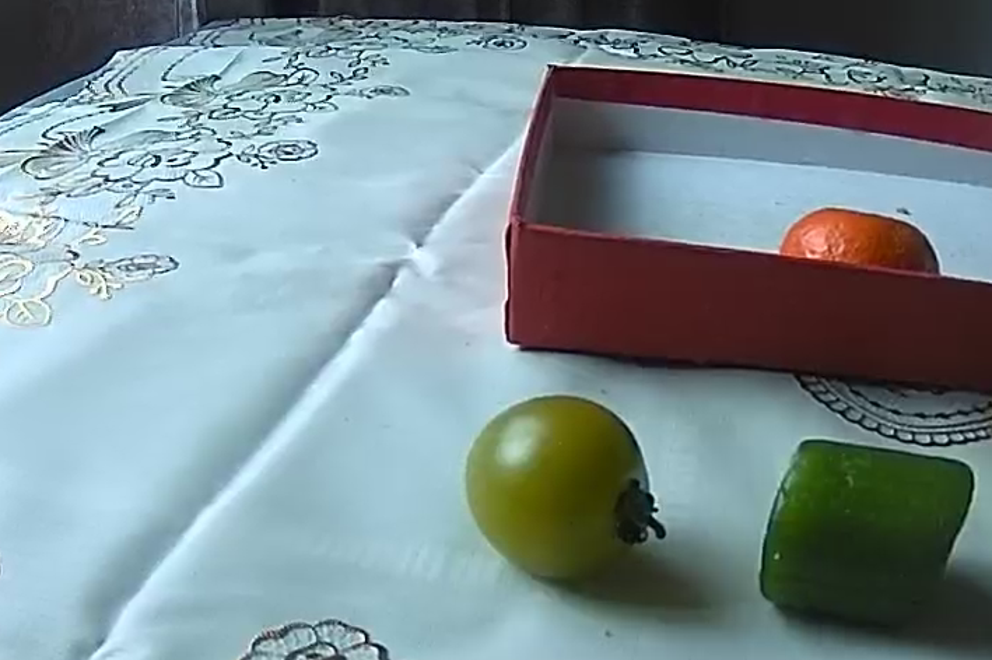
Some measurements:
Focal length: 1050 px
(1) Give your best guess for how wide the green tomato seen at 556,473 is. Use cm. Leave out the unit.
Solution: 3.2
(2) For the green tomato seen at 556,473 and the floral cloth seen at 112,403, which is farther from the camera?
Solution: floral cloth
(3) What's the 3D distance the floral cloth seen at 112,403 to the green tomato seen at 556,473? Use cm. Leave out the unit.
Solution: 12.5
